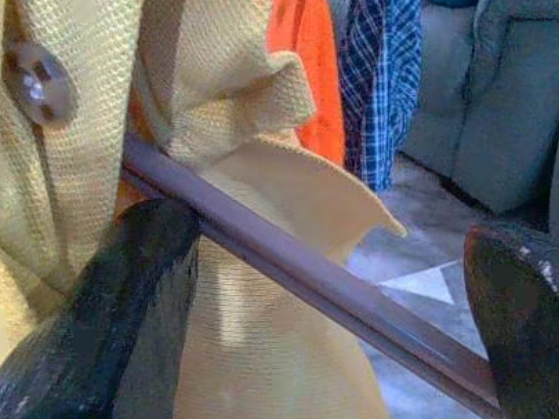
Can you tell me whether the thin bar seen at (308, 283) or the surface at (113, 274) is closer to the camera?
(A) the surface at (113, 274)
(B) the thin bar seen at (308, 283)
(A) the surface at (113, 274)

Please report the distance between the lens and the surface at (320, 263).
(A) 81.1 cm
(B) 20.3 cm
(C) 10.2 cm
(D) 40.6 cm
(C) 10.2 cm

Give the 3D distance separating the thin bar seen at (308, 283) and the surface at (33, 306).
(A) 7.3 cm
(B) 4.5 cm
(B) 4.5 cm

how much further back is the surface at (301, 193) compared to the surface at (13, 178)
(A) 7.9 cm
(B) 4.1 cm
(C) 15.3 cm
(B) 4.1 cm

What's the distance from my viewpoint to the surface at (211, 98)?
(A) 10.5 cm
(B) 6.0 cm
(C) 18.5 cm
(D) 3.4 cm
(A) 10.5 cm

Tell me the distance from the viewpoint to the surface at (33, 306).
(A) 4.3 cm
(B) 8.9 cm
(B) 8.9 cm

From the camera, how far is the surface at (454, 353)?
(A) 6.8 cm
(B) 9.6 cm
(B) 9.6 cm

